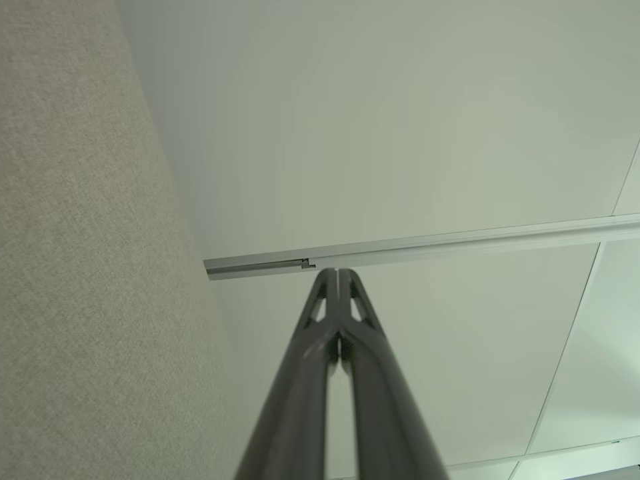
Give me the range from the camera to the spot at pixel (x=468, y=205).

67.3 cm.

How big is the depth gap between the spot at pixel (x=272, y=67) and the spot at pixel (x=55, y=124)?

36.5 cm.

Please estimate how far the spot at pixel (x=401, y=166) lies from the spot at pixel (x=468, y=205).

17.0 cm.

